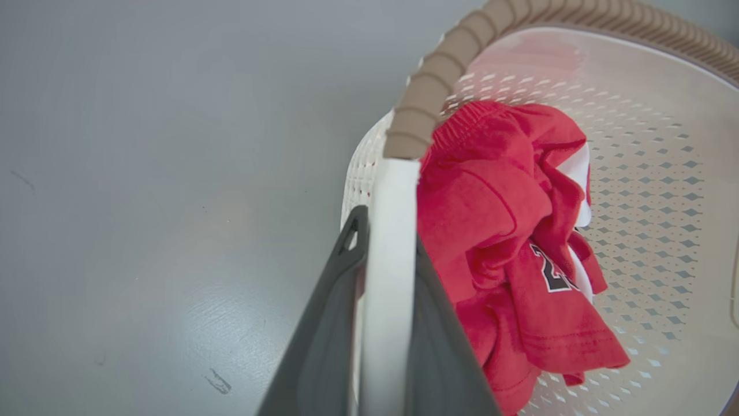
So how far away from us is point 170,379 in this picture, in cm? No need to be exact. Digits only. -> 20
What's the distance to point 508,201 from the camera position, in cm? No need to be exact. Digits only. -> 12
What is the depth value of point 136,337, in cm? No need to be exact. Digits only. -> 19
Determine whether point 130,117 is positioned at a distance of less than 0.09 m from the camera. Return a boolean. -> False
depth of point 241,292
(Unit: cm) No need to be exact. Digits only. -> 21
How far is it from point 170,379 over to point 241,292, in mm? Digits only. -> 79
